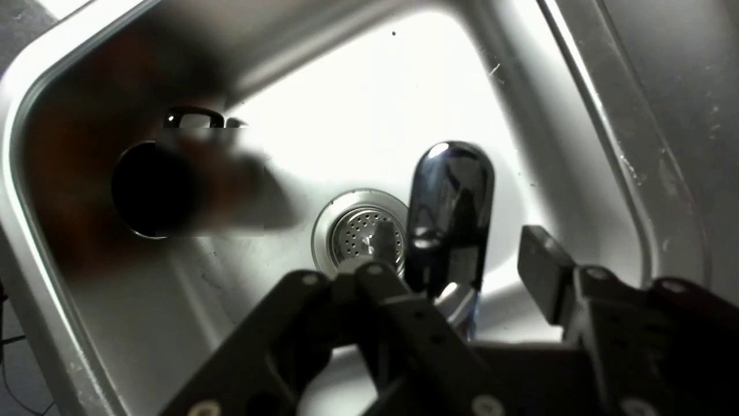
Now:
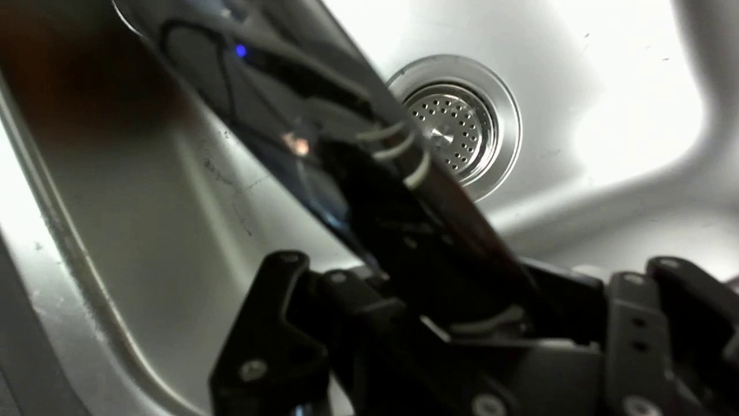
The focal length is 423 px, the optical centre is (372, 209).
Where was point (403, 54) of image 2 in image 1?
[333, 185]
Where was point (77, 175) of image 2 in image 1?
[101, 318]
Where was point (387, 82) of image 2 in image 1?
[323, 206]
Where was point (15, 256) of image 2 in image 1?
[68, 372]
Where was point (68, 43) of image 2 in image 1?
[102, 224]
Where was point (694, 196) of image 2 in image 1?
hidden
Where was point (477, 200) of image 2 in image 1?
hidden
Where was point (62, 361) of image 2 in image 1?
out of view
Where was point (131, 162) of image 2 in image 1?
[143, 292]
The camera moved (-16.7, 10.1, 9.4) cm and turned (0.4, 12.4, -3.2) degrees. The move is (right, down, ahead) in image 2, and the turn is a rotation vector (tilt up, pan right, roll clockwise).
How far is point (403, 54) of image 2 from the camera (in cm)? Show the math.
Same point in image 1: (333, 185)
Lens distortion: small
Without the rotation = (333, 185) rotated by (-0.4, -12.4, 3.2) degrees = (239, 182)
Shift in x = 239 - 403 = -164 px
Pixels from centre = 239 - 372 = -133 px
Depth = (focal length * move right - pixels from centre * move ahead) / shift = (423 * (-16.7) - (-133) * 9.4) / (-164) = (-7064.1 - (-1250.2)) / (-164) = -5813.9 / (-164) = 35.5 cm
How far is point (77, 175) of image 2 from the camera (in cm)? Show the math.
Same point in image 1: (101, 318)
Lens distortion: small
Without the rotation = (101, 318) rotated by (-0.4, -12.4, 3.2) degrees = (-60, 321)
Shift in y = 321 - 175 = 146 px
Pixels from centre = 321 - 209 = 112 px
Depth = (focal length * move down - pixels from centre * move ahead) / shift = (423 * 10.1 - 112 * 9.4) / 146 = (4272.3 - 1052.8) / 146 = 3219.5 / 146 = 22.1 cm
